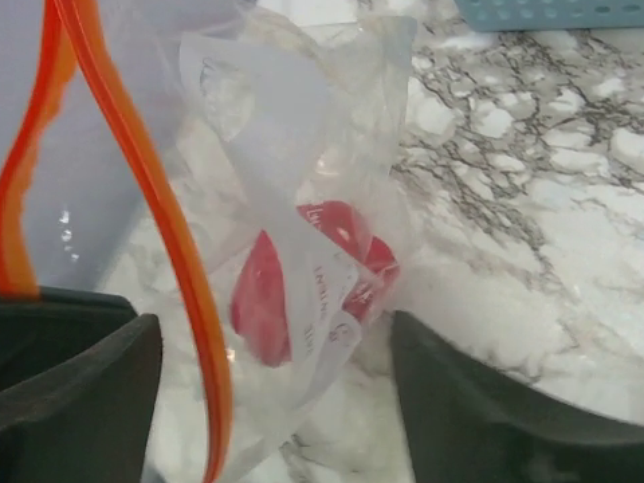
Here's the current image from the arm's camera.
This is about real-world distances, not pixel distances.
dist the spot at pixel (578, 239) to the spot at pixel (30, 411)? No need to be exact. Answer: 0.31 m
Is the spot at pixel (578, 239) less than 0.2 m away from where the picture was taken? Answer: no
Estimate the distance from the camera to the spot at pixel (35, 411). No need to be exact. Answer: 0.08 m
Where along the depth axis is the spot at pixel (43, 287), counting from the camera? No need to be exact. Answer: 0.18 m
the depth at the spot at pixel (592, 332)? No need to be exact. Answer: 0.30 m
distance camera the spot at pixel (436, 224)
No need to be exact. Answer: 0.36 m
